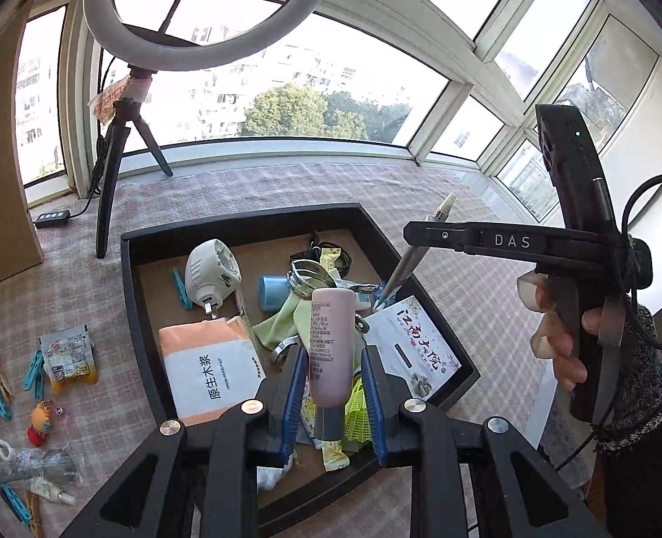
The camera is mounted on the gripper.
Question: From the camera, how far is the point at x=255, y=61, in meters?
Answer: Approx. 0.367m.

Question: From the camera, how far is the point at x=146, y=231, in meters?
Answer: Approx. 0.255m.

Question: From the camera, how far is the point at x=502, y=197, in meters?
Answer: Approx. 1.144m.

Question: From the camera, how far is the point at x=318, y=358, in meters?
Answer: Approx. 0.112m.

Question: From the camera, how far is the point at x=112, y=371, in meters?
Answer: Approx. 0.195m.

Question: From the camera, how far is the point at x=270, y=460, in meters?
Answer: Approx. 0.061m.

